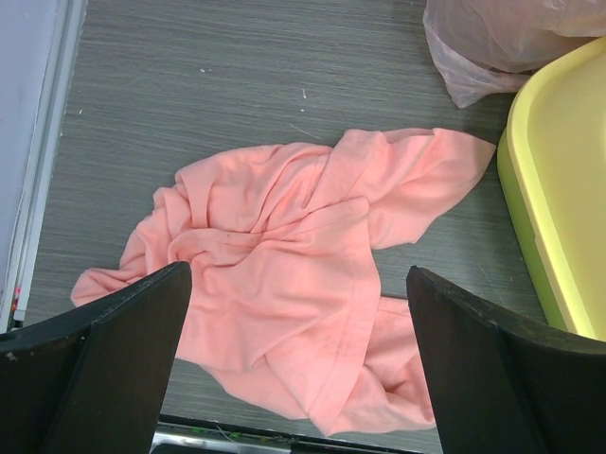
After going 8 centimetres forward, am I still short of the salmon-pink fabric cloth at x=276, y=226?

Yes.

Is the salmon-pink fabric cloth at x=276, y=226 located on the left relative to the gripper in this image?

Yes.

